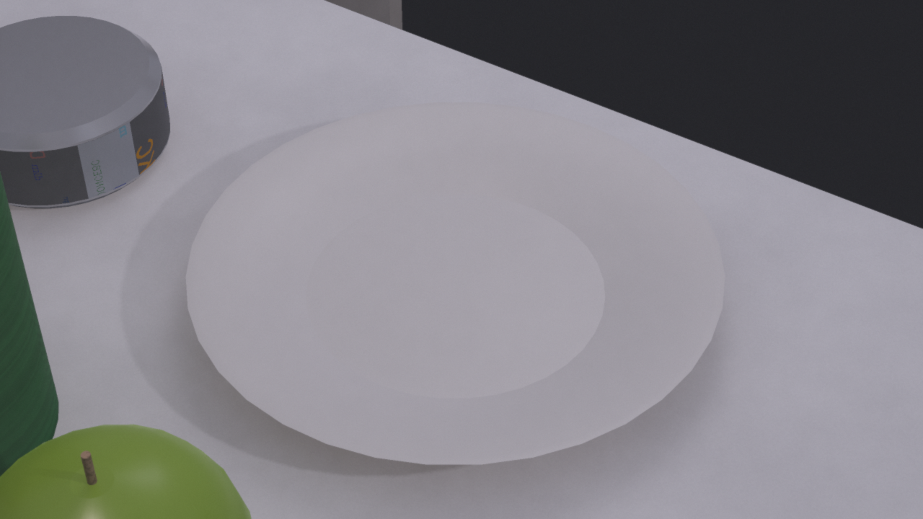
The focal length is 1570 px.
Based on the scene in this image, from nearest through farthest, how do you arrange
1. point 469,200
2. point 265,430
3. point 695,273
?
point 265,430 < point 695,273 < point 469,200

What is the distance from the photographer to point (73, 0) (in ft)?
2.267

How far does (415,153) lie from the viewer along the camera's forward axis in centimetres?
59.1

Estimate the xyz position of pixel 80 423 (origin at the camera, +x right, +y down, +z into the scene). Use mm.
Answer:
(-123, 53, 505)

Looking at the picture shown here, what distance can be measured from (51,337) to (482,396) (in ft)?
0.493

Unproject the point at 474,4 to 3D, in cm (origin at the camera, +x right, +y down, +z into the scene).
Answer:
(1.6, -31.3, 192.1)

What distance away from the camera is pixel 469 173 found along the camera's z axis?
588mm

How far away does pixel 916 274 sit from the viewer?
556mm

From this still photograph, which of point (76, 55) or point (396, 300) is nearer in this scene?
point (396, 300)

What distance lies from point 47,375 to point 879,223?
0.301 m

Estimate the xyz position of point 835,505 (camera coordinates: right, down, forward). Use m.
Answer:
(0.114, 0.075, 0.479)

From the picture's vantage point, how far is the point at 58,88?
1.910ft

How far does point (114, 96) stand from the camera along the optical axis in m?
0.578

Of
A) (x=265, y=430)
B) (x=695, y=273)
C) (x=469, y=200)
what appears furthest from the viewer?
(x=469, y=200)

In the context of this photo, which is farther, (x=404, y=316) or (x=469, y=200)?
(x=469, y=200)

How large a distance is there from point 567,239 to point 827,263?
93 millimetres

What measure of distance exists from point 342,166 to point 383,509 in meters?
0.155

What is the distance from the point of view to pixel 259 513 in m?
0.477

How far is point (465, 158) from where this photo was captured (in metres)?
0.590

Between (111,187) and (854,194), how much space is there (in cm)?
119.6

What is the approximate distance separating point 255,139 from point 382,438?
0.180 metres

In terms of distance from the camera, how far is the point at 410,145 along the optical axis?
593 millimetres
